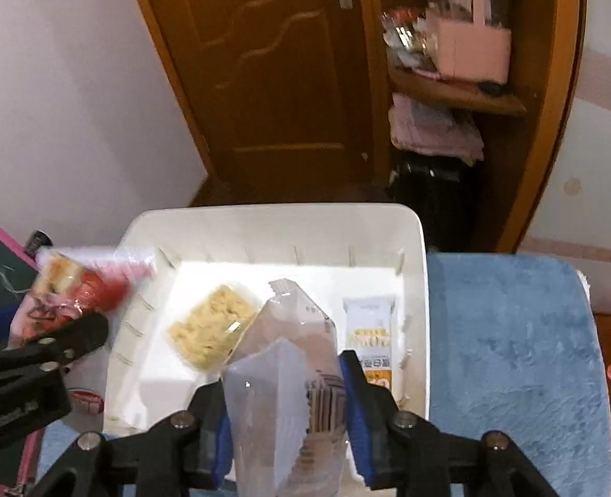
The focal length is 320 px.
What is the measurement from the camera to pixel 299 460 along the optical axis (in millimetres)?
85

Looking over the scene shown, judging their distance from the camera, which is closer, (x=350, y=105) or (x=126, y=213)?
(x=126, y=213)

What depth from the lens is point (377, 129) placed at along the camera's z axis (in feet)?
4.080

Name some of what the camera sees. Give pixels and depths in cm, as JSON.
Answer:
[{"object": "white bin", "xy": [416, 251], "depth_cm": 26.9}, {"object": "blue cloth", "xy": [509, 344], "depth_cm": 26.3}, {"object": "yellow cracker pack", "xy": [213, 323], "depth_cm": 29.9}]

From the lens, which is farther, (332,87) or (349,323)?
(332,87)

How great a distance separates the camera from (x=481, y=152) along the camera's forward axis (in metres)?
0.810

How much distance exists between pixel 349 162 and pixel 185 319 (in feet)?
4.113

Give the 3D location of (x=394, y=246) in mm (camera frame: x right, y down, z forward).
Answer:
(91, -2, 317)

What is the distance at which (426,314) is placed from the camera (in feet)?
0.696

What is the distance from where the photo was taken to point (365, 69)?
106.5 cm

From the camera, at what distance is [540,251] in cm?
72.0

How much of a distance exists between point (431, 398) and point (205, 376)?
0.220 metres

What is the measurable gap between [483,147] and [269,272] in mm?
798

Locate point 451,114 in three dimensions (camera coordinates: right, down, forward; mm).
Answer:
(463, -430, 872)

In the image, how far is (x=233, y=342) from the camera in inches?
11.52

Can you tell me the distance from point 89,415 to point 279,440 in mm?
120

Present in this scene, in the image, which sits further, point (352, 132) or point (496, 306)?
point (352, 132)

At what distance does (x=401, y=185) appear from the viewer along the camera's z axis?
3.217 feet
